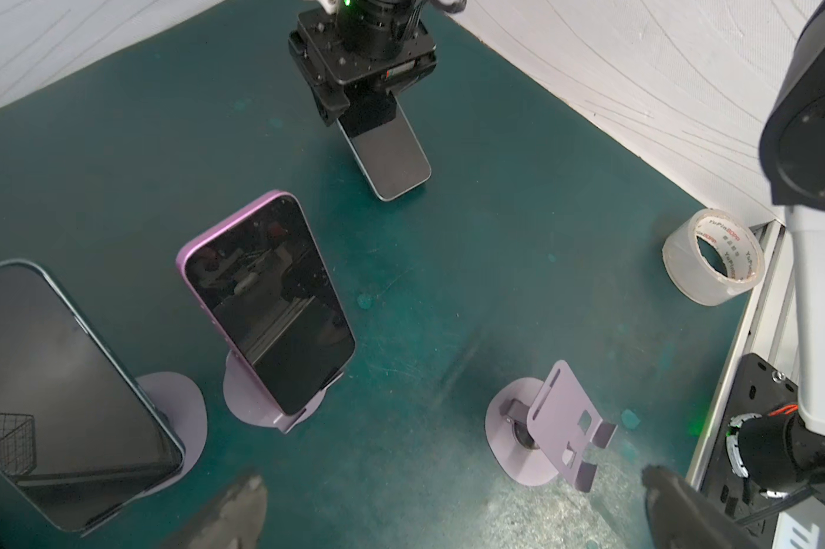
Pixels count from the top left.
Would telling the robot to swing its gripper rightward in the camera frame send it away from it or toward it, with respect to the tape roll near <705, 285>?
Answer:
Toward it.
If a scanner moves across this frame right to left, which of the tape roll near <705, 285> or the purple phone near <251, 268> gets scanned earlier?
Answer:
The tape roll.
With depth measured from the camera, does `depth(the tape roll near <705, 285>) < depth(the purple phone near <251, 268>)` hold?
Answer:
No.
